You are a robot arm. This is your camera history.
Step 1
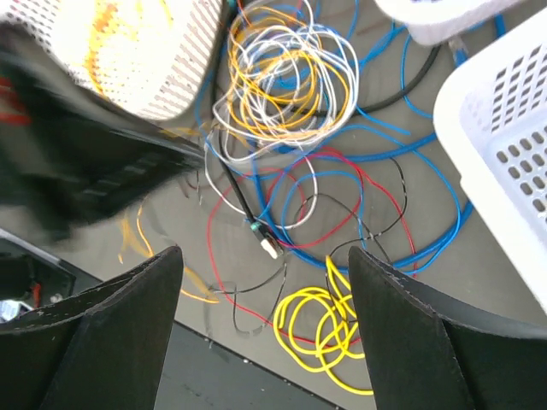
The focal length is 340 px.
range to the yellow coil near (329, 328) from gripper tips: 21 centimetres
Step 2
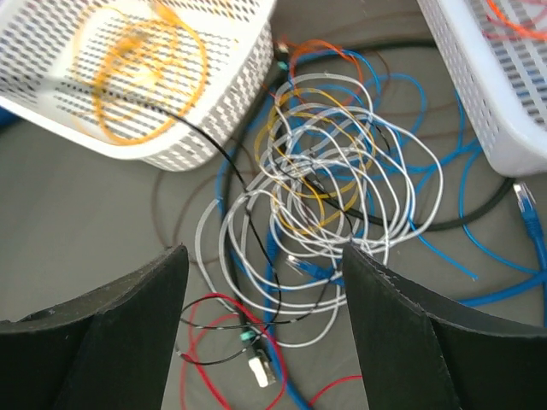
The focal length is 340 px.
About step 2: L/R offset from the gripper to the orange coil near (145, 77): 15 centimetres to the left
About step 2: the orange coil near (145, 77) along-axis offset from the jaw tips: 31 centimetres
